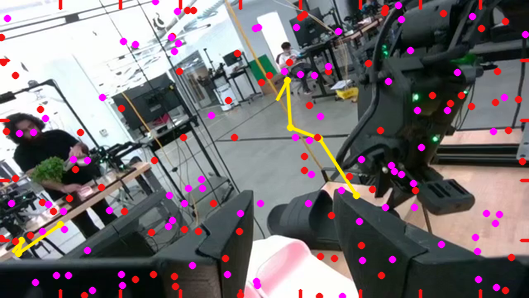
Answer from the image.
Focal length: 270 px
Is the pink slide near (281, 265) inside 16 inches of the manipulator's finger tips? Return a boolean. True
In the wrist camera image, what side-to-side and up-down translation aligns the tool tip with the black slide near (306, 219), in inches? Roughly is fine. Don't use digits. Right two inches and down eight inches
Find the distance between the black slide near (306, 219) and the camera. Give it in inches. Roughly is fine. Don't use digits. Seventeen inches
